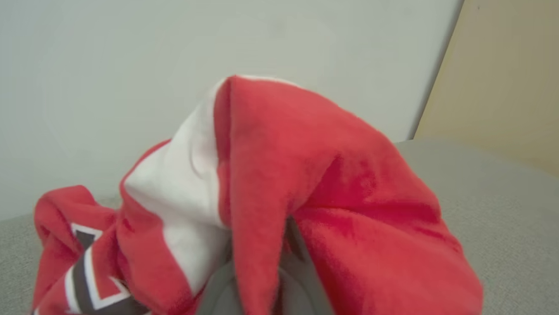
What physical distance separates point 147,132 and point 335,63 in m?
0.417

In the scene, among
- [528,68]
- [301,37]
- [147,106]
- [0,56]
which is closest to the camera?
[0,56]

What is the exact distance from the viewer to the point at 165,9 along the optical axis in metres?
0.423

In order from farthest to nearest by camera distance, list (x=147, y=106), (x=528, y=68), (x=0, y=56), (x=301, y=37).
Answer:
1. (x=528, y=68)
2. (x=301, y=37)
3. (x=147, y=106)
4. (x=0, y=56)

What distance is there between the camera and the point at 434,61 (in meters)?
0.843

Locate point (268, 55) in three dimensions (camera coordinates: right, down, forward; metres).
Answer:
(-0.019, -0.178, 0.560)

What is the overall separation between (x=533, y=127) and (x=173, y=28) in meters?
0.821

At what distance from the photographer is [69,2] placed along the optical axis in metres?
0.350

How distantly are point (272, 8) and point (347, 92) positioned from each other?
289 millimetres

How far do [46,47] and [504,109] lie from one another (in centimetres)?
93.1

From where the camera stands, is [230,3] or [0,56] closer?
[0,56]

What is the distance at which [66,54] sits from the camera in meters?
0.366

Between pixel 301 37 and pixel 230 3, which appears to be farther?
pixel 301 37

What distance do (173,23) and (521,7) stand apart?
2.561ft

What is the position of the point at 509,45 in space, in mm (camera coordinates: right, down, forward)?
(550, -267, 752)

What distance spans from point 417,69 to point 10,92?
0.828m

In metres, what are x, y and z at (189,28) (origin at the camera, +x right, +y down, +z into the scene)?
(-0.128, -0.184, 0.453)

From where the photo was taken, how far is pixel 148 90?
447mm

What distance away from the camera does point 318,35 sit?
2.029 feet

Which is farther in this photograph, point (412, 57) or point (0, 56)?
point (412, 57)

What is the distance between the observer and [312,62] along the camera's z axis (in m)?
0.638

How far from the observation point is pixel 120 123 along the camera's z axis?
0.433m

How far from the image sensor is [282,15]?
0.546 metres
